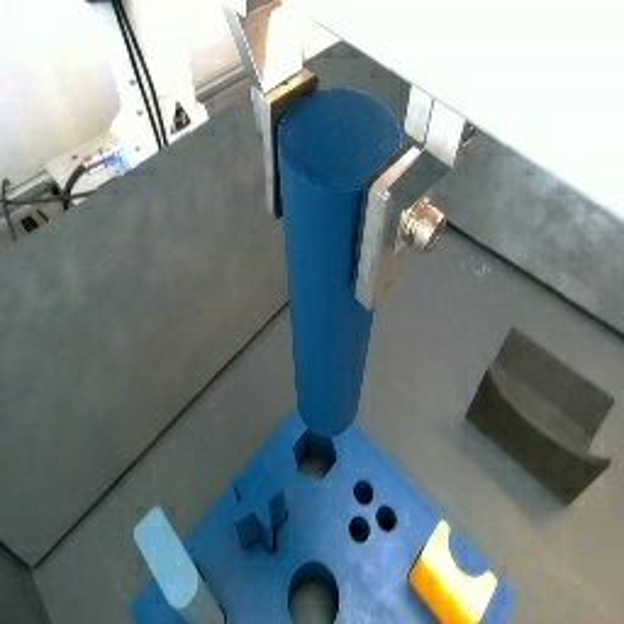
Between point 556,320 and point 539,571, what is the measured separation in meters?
0.271

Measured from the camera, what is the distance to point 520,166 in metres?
0.574

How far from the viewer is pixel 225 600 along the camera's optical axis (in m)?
0.314

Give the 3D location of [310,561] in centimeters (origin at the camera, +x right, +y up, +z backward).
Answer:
(0.5, -16.1, -33.0)

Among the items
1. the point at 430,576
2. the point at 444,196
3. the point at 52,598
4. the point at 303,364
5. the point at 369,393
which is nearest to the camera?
the point at 303,364

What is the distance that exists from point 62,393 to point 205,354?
0.154 m

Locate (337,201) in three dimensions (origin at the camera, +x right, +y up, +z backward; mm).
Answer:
(10, 27, -120)

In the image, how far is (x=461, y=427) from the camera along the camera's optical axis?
0.447m

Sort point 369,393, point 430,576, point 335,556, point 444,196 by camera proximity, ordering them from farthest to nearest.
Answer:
point 444,196 > point 369,393 > point 335,556 > point 430,576

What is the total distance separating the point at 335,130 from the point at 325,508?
285mm

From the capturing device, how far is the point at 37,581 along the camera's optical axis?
1.201 feet

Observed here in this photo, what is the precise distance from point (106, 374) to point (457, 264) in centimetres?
49.3

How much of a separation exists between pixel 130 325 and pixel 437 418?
0.363 metres

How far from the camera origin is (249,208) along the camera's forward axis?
0.508m

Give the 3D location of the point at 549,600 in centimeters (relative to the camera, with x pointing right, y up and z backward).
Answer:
(23.1, -20.2, -35.6)

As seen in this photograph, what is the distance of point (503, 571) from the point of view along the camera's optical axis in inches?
14.53

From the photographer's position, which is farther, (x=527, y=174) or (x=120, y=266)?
(x=527, y=174)

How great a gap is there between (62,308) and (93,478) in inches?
5.41

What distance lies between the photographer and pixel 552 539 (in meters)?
0.384

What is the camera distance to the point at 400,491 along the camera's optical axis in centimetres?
35.9

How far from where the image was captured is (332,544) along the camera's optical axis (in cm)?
33.5

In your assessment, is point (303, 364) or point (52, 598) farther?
point (52, 598)

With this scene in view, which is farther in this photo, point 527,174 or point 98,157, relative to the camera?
point 98,157
